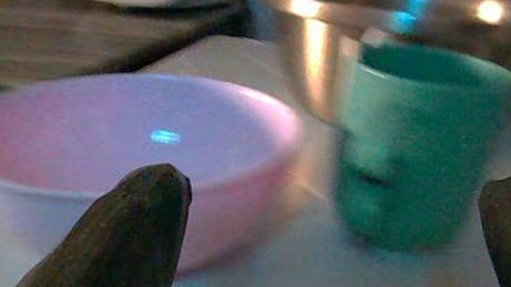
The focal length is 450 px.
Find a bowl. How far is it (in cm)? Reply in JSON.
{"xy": [34, 151], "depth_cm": 20.4}
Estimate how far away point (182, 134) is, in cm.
25.0
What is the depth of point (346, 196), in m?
0.195
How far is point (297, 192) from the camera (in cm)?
26.3
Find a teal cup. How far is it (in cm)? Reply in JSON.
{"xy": [423, 110], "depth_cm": 17.9}
